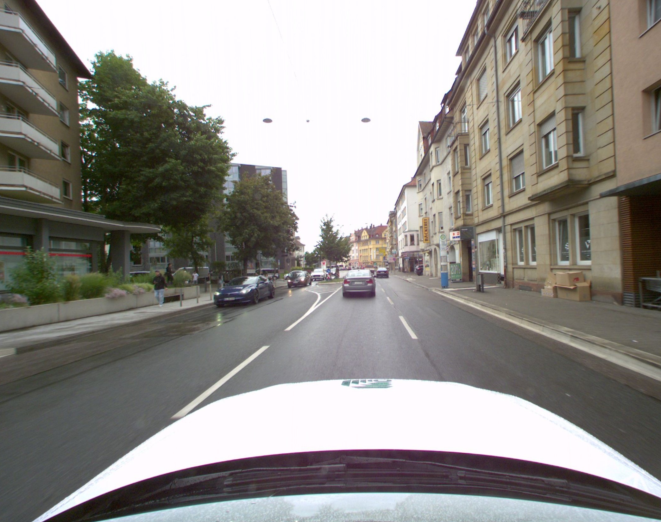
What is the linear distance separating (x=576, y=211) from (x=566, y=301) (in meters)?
3.24

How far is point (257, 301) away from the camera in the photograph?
1599cm

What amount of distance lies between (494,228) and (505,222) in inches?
53.1

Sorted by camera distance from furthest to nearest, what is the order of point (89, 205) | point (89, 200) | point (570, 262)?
point (89, 200), point (89, 205), point (570, 262)

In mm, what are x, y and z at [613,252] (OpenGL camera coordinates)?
(8618, 242, -8436)

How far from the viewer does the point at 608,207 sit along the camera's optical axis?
8605mm

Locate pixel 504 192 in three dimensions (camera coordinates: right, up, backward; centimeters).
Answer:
(944, 363, -1564)

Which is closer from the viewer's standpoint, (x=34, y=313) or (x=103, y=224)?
(x=34, y=313)

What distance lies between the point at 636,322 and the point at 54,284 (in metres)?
18.3

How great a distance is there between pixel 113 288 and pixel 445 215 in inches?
991

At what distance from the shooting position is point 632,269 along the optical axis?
7.85 meters

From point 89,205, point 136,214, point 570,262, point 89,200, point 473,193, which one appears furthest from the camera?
point 89,200

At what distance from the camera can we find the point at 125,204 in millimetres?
25491

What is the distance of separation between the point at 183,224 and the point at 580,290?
29.8 metres

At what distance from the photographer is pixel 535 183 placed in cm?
1145

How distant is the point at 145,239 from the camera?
103 feet

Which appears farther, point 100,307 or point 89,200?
point 89,200

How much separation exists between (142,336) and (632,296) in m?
13.9

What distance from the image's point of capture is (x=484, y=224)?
18.6 metres

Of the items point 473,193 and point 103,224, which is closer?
point 103,224

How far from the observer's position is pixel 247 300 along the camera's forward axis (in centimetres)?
1529

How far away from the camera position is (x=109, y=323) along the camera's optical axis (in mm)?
11617

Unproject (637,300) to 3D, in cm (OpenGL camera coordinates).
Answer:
(871, -111, -779)
